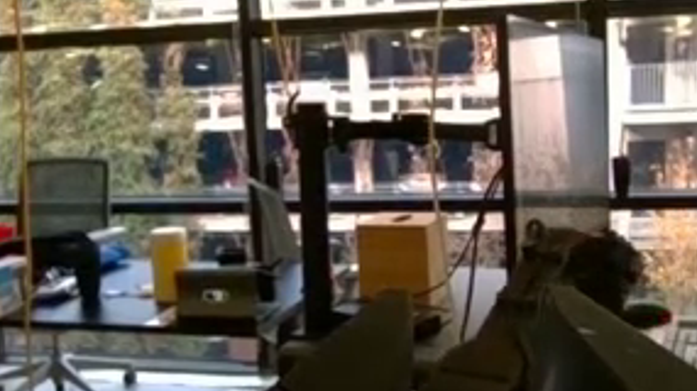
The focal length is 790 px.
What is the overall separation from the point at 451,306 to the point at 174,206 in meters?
2.627

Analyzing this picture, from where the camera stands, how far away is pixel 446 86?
348.2 centimetres

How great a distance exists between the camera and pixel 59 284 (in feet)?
9.138

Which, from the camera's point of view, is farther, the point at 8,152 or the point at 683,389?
the point at 8,152

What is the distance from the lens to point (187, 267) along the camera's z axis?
7.623 ft

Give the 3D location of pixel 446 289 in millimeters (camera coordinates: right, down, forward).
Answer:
(184, 176, 1475)

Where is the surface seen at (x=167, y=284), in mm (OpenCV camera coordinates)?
(-547, 271, 2460)

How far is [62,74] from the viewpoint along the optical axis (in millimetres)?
3946

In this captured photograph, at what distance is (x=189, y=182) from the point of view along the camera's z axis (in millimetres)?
3817

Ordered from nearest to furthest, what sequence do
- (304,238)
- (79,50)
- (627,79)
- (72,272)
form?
(304,238) → (72,272) → (627,79) → (79,50)

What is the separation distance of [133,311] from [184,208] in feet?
4.681

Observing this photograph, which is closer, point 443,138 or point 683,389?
point 683,389

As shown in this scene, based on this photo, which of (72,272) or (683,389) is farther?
(72,272)

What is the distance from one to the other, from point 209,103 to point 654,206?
6.770ft

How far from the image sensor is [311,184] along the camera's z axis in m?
1.333

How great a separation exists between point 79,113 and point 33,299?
5.196 ft

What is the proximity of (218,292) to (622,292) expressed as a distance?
5.733 feet

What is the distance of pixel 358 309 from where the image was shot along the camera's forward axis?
1411 millimetres

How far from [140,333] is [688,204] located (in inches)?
91.03

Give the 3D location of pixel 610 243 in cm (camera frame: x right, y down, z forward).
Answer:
(22.3, 4.1, 66.2)

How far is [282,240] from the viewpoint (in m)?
2.561

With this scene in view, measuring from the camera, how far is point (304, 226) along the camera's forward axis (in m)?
1.350

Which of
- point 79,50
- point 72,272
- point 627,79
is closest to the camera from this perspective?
point 72,272
